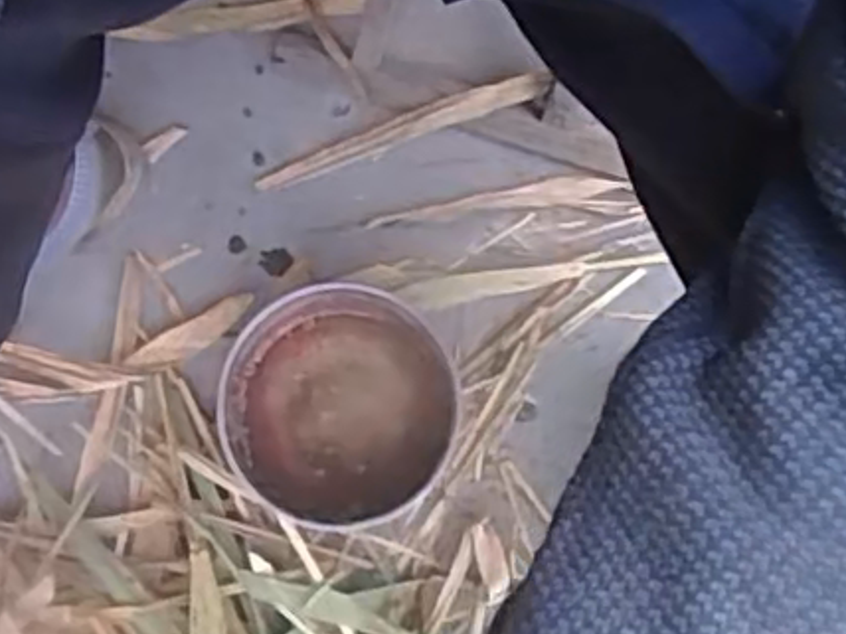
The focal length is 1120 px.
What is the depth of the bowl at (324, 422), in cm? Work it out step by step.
Edge pixels: (338, 282), (338, 533)
Actual size ≈ 17.4 cm
Apparent size = 533 − 282 = 251 px
Distance from the camera = focal length × actual size ÷ apparent size = 1120 × 17.4 ÷ 251 = 77.6 cm
